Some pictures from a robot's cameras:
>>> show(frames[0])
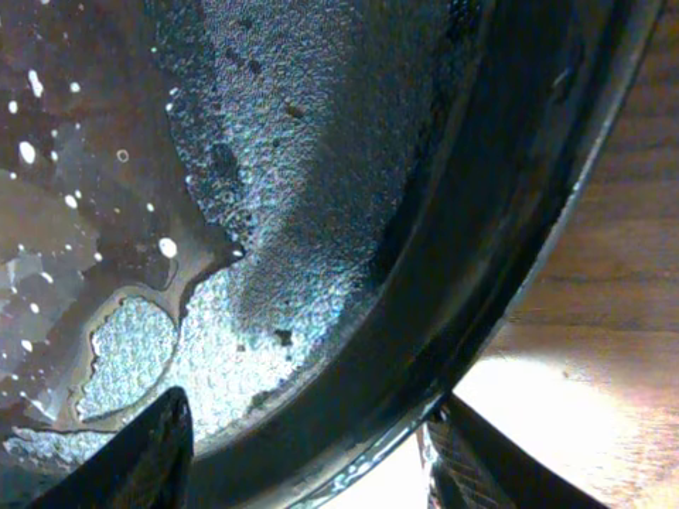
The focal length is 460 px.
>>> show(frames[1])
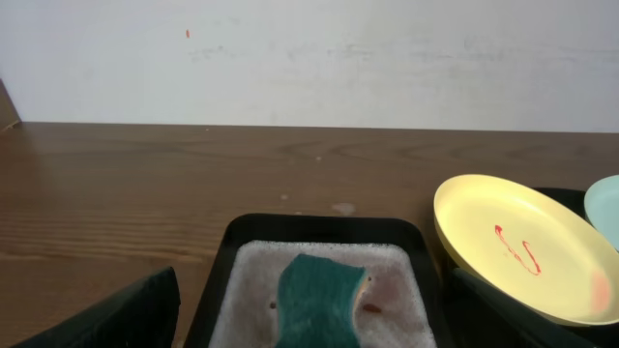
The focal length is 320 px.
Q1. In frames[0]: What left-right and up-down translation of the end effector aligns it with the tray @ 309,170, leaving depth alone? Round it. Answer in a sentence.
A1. In the plane perpendicular to the gripper's axis, the tool must move to align with the tray @ 309,170 by 0 inches to the right and 2 inches up.

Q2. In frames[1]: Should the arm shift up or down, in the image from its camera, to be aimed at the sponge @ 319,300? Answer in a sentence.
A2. Judging by the wrist camera, the tool tip reaches alignment with the sponge @ 319,300 by moving down.

